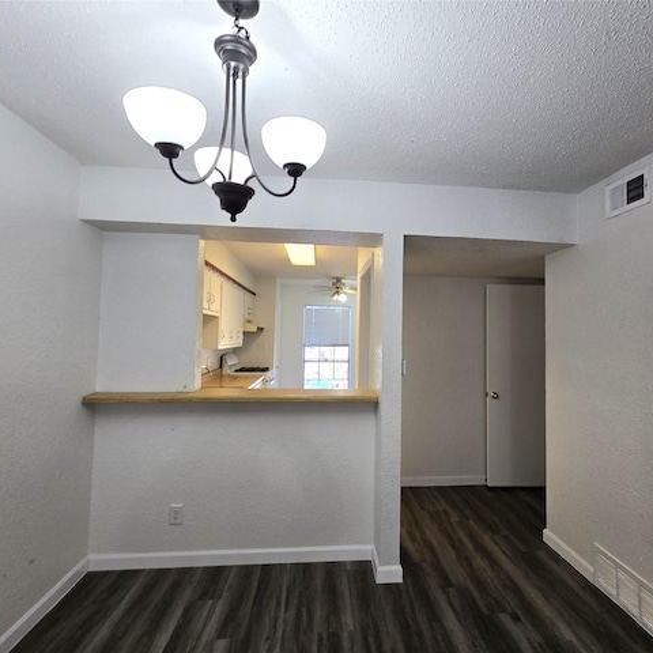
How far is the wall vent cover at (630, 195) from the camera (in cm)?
192.4
